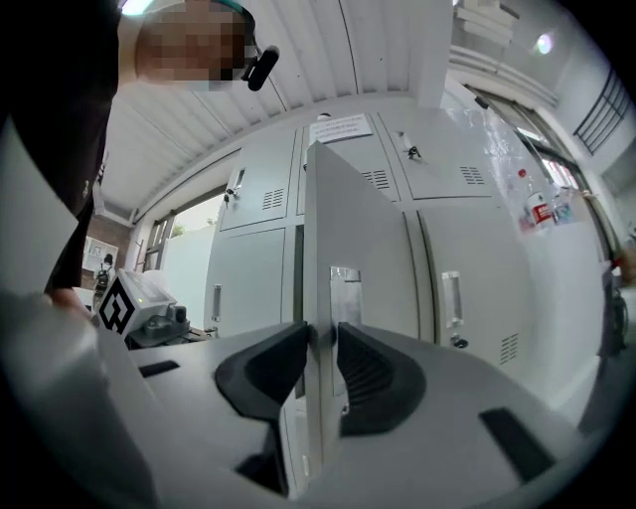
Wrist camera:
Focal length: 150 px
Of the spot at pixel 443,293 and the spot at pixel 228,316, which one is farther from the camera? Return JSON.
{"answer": "spot at pixel 228,316"}
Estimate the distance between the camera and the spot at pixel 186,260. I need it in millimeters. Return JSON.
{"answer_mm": 1647}
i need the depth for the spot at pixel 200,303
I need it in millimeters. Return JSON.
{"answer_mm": 1376}
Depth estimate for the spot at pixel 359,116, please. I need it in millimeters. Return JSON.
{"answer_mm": 441}
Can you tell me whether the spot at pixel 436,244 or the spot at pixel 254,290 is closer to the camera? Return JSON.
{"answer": "spot at pixel 436,244"}
